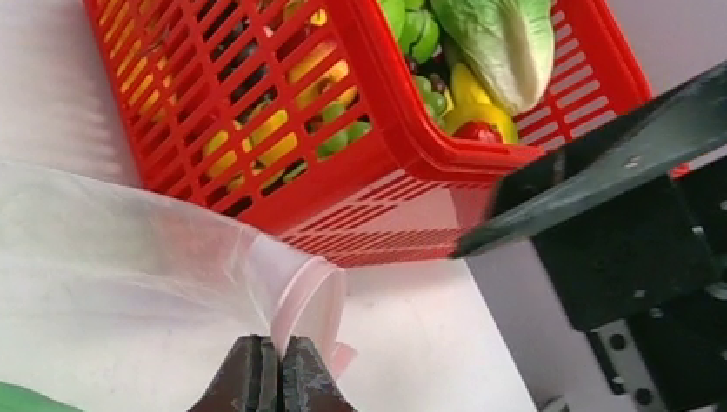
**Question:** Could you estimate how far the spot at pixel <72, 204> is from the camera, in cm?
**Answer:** It's 35.6cm away.

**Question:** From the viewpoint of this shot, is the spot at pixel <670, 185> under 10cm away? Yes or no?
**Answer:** No

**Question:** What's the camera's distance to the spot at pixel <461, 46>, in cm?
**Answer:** Depth: 70.0cm.

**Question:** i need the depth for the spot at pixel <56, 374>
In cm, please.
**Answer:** 33.5cm, roughly.

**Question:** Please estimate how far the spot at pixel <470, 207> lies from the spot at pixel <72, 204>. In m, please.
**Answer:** 0.278m or so.

